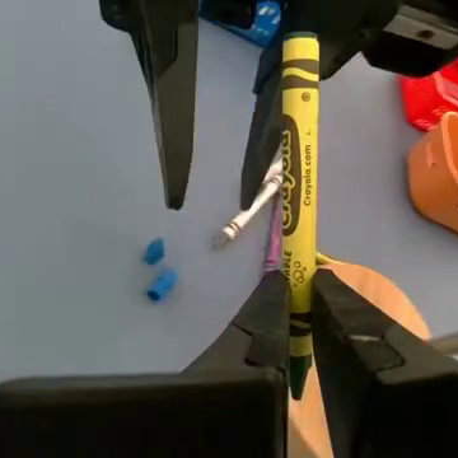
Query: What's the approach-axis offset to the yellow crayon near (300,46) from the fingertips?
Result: 0.009m
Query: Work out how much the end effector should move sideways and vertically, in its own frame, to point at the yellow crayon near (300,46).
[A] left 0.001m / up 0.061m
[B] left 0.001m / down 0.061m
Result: [A]
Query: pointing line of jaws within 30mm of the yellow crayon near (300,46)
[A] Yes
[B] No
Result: [B]
